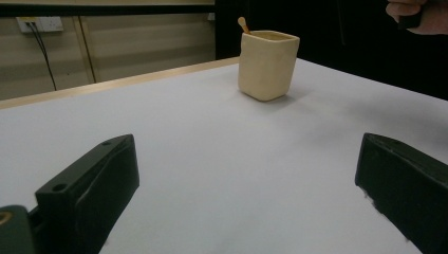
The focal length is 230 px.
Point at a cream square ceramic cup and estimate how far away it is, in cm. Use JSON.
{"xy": [269, 47], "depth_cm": 36.6}
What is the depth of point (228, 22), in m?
1.321
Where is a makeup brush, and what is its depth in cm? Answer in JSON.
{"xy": [241, 21], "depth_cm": 39.0}
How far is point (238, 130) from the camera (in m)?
0.336
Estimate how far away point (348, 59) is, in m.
0.913
